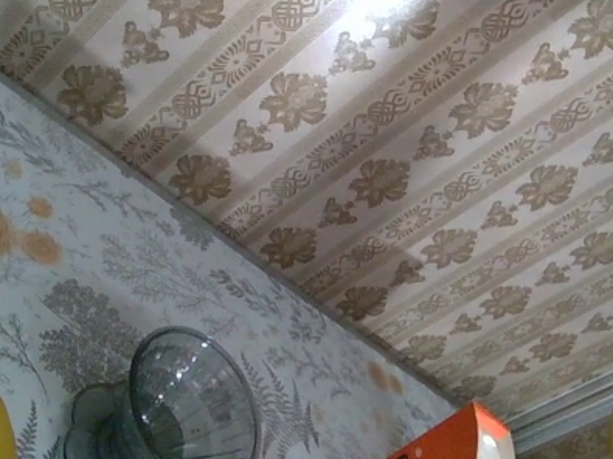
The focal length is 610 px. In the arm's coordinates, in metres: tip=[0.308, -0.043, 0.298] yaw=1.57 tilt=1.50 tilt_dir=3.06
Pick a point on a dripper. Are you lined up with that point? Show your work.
Dripper: at (171, 425)
Spot straight below the gripper: below the image
Error right in the image: about 0.139 m
Error up in the image: about 0.204 m
Image right, in the arm's axes = (cos(yaw), sin(yaw)) = (cos(1.57), sin(1.57)) = (0.001, 1.000)
Image up, in the arm's axes = (-sin(yaw), cos(yaw)) = (-1.000, 0.001)
Move = error right * image right + error up * image up = 0.139 * (0.001, 1.000) + 0.204 * (-1.000, 0.001) = (-0.204, 0.139) m
New position = tip + move = (0.308, -0.043) + (-0.204, 0.139) = (0.104, 0.096) m
Length of the move = sqrt((-0.204)^2 + 0.139^2) = 0.247 m
Lined up (within 0.02 m)? 0.247 >= 0.02, so no
